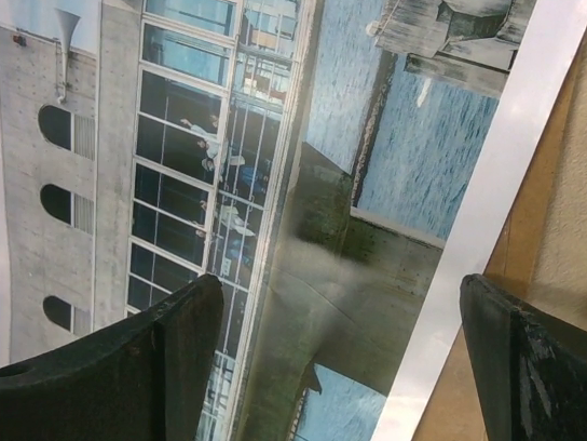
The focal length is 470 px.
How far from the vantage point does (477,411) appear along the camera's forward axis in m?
0.159

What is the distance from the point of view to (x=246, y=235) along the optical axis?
179mm

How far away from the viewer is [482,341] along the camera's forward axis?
0.396 ft

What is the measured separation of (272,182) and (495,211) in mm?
75

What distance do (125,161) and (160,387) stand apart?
0.380 feet

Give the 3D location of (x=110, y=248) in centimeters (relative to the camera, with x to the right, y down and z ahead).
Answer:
(-7.9, 1.2, 21.4)

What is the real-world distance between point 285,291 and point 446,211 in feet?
0.225

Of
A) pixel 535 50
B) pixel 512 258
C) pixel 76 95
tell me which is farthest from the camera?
pixel 76 95

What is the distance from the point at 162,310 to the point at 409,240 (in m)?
0.079

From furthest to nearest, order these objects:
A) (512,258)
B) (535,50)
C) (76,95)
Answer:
1. (76,95)
2. (512,258)
3. (535,50)

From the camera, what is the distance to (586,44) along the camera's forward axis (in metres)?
0.116

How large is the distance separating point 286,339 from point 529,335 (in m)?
0.110

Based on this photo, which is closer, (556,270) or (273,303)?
(556,270)

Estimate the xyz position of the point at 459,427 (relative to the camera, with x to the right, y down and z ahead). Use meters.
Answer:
(0.061, 0.076, 0.164)

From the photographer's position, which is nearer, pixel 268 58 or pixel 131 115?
pixel 268 58

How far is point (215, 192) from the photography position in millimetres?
179

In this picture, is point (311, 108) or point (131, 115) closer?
point (311, 108)

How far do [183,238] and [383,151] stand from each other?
0.090 meters

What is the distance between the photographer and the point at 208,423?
222 mm

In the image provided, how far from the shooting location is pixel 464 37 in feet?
0.413

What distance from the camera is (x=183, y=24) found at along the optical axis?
6.45 inches

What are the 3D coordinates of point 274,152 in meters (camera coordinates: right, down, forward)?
(-0.006, -0.023, 0.163)

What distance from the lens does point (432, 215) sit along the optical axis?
5.68 inches
